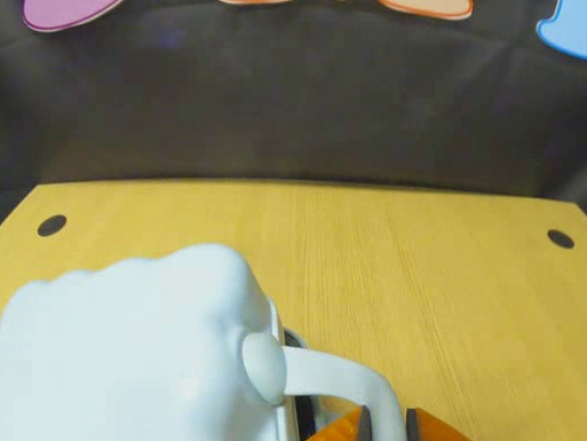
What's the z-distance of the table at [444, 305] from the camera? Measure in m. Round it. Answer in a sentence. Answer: The table at [444, 305] has a depth from the camera of 0.38 m.
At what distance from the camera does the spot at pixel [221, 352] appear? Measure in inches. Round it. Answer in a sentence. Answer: From where the picture was taken, the spot at pixel [221, 352] is about 5 in away.
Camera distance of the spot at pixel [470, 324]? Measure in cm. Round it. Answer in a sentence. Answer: In this image, the depth of the spot at pixel [470, 324] is roughly 35 cm.
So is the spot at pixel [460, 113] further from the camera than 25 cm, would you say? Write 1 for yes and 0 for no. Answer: 1
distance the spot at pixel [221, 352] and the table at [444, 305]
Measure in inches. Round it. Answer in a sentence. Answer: The table at [444, 305] lies at a distance from the spot at pixel [221, 352] of about 13 in.
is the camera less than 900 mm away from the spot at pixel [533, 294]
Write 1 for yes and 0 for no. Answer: 1
